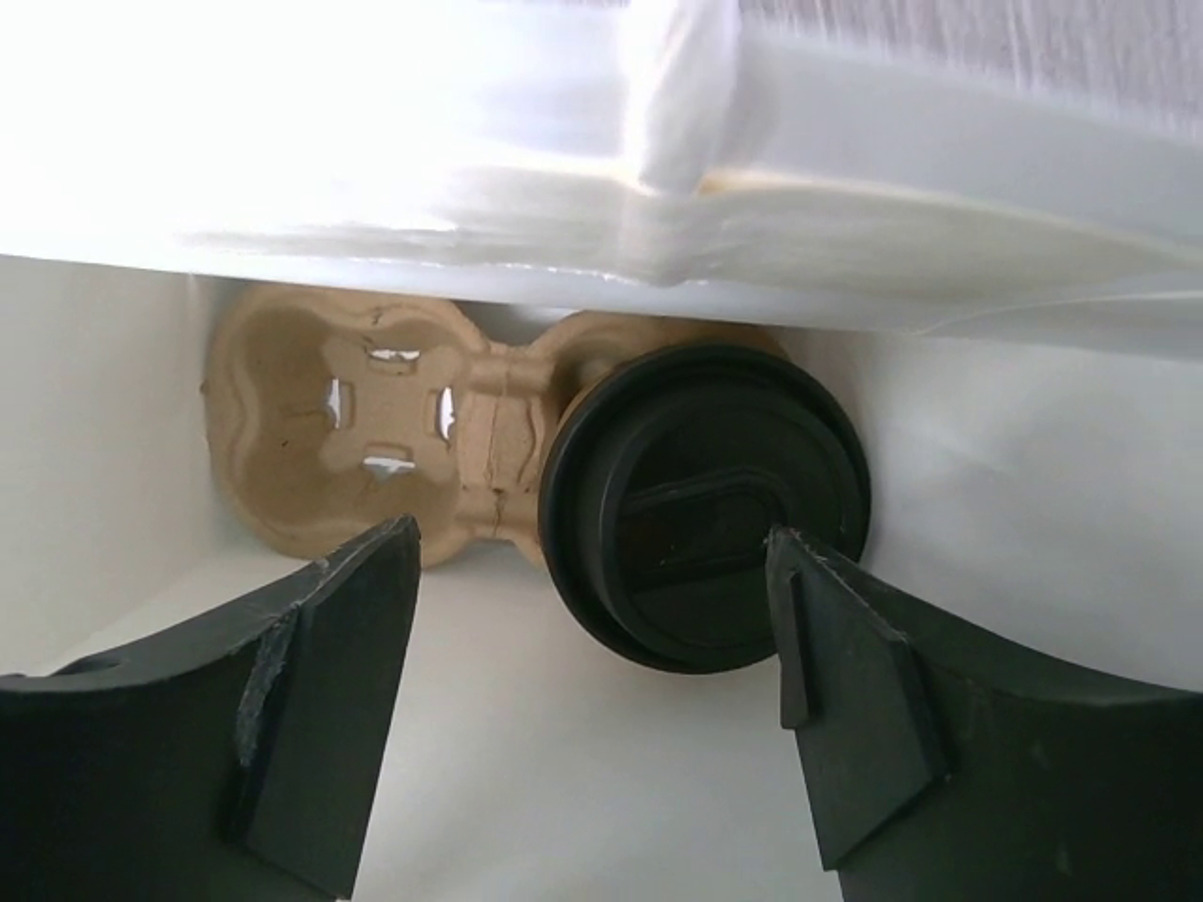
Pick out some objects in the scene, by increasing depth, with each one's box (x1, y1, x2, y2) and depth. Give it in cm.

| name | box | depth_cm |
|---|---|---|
| black plastic lid | [539, 344, 870, 673] | 18.1 |
| brown cardboard cup carrier | [205, 286, 782, 566] | 30.8 |

